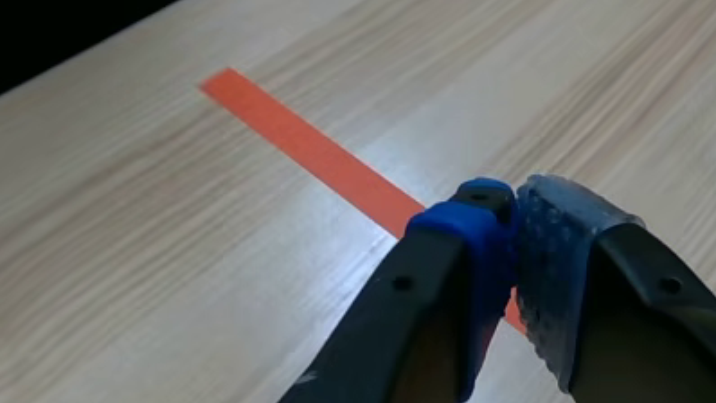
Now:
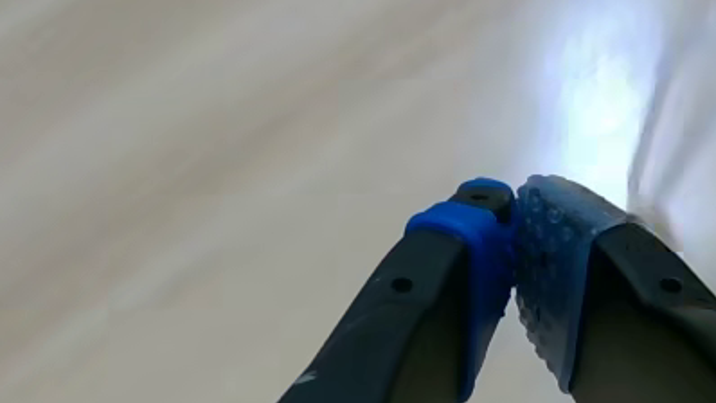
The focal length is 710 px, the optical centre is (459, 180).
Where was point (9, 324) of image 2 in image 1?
out of view
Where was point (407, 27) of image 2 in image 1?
out of view
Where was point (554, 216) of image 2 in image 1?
on the gripper
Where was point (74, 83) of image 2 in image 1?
out of view
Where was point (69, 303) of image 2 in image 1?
out of view
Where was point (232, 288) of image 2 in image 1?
out of view
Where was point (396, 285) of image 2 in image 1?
on the gripper
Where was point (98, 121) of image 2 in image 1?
out of view
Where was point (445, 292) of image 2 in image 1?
on the gripper
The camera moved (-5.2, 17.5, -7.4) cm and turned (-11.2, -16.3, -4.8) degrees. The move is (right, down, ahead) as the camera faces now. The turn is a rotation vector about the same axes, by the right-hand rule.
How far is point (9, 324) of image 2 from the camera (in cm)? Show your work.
Same point in image 1: out of view, so can't triangulate
Depth ≈ 26.6 cm
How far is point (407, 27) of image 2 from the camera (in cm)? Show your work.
Same point in image 1: out of view, so can't triangulate
Depth ≈ 31.0 cm
